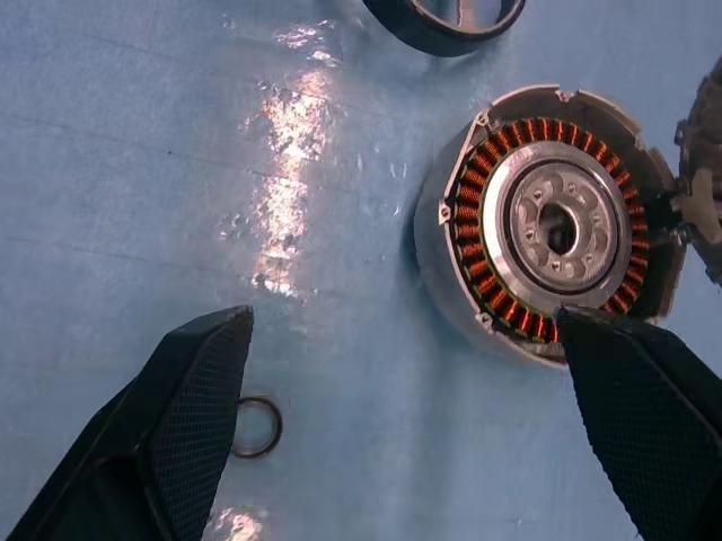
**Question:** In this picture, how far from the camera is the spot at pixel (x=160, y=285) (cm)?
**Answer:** 14.6 centimeters

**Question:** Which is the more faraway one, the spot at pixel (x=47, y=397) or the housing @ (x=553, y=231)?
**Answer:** the housing @ (x=553, y=231)

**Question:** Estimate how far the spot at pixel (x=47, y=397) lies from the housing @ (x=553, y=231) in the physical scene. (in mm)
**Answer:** 172 millimeters

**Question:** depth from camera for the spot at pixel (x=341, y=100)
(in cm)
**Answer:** 17.2 centimeters

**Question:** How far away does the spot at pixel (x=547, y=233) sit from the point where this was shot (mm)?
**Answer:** 160 millimeters

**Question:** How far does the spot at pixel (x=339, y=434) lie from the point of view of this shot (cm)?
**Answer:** 16.2 centimeters

